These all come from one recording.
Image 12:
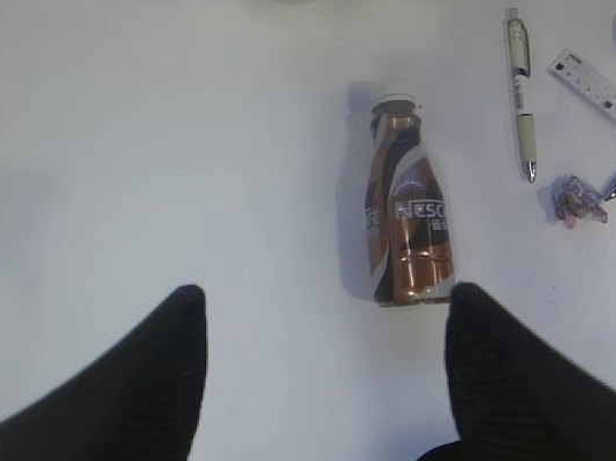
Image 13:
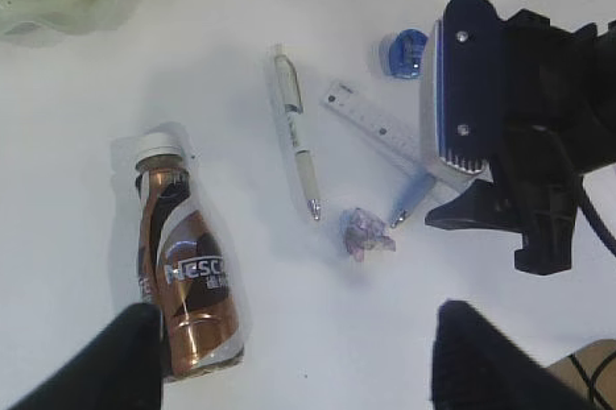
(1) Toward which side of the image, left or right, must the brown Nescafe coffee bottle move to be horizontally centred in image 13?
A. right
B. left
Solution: A. right
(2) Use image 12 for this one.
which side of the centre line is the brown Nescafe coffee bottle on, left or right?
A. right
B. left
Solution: A. right
